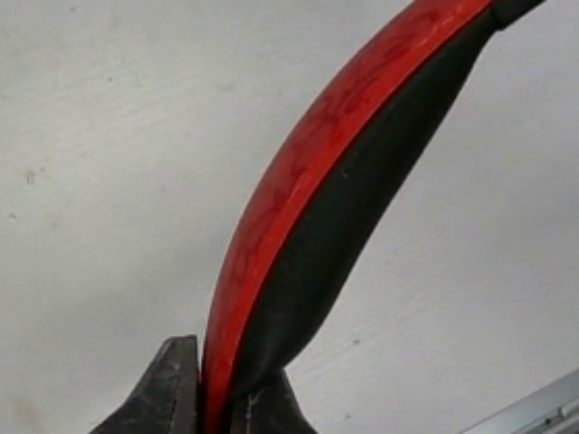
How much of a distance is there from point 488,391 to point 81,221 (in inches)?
9.03

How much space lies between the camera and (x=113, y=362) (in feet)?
1.215

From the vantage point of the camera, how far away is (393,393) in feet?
1.360

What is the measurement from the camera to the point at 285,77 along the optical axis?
40.4 centimetres

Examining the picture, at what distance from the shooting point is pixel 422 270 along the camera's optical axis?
42.3 cm

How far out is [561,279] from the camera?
0.449 m

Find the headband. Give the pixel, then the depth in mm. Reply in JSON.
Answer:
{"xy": [337, 165], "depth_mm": 111}

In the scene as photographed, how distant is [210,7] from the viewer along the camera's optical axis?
1.291 feet

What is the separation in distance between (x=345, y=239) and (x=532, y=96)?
36.2 centimetres

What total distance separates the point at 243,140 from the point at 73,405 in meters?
0.148

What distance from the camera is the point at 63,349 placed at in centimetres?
36.3

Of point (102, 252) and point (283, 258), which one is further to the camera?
point (102, 252)

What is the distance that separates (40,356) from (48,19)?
15.1 centimetres

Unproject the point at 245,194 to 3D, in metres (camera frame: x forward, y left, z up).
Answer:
(0.394, 0.021, 0.011)

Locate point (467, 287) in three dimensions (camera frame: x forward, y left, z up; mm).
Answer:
(431, -94, -38)

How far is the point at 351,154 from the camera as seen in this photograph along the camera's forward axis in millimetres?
111

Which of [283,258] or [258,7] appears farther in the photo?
[258,7]

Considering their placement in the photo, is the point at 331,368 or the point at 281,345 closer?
the point at 281,345
